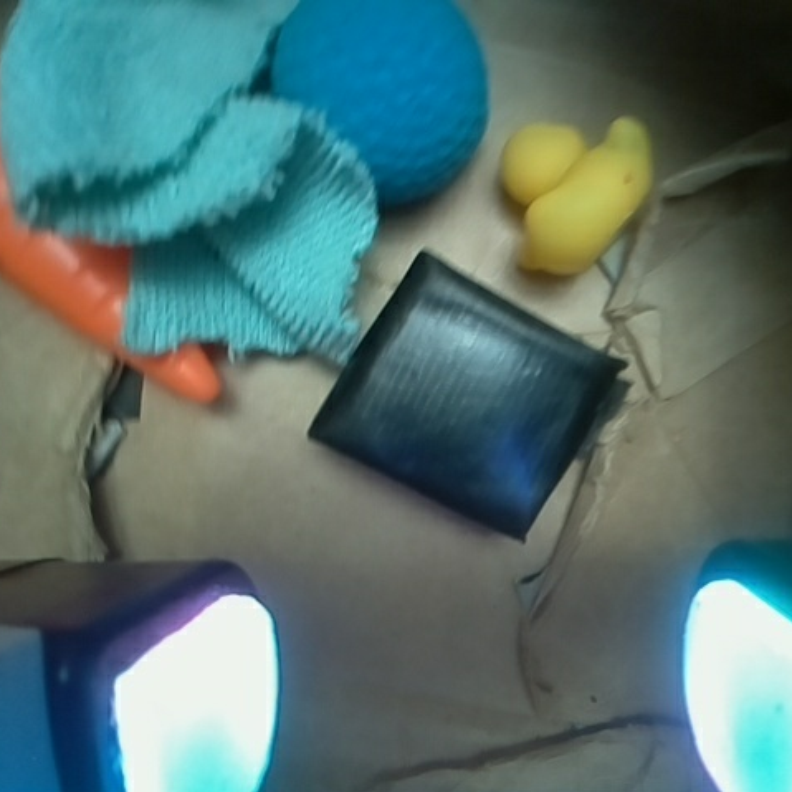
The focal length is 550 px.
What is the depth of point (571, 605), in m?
0.131
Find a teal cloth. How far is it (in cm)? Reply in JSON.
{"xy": [197, 184], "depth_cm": 8.6}
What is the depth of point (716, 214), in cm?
13.5
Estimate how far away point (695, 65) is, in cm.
13.2
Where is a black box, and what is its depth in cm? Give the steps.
Position in the image: (470, 392)
Endpoints: (417, 492), (521, 308)
Size in pixels = sqrt((521 - 417)**2 + (492 - 308)**2) = 211 px
True size ~ 4.2 cm
Distance from the camera = focal length * true size / size in pixels = 550 * 4.2 / 211 = 10.9 cm
